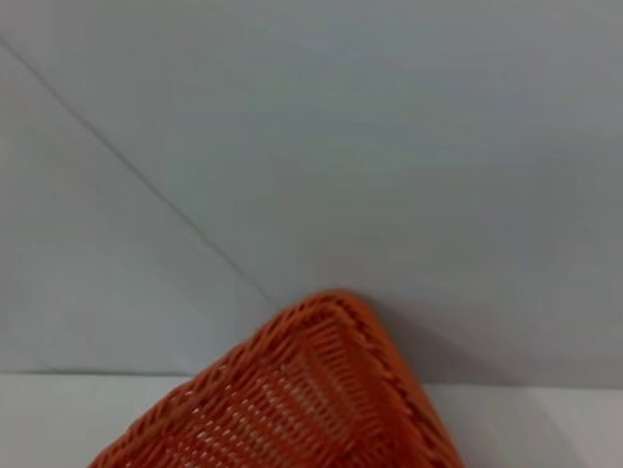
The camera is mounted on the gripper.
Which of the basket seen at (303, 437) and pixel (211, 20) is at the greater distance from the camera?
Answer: basket seen at (303, 437)
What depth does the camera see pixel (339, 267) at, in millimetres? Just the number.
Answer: 427
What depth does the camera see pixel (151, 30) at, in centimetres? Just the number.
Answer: 32.3
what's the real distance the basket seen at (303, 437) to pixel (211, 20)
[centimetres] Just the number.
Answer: 29.0
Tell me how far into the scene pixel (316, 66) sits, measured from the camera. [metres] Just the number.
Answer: 0.311
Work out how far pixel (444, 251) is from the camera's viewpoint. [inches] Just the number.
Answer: 15.2
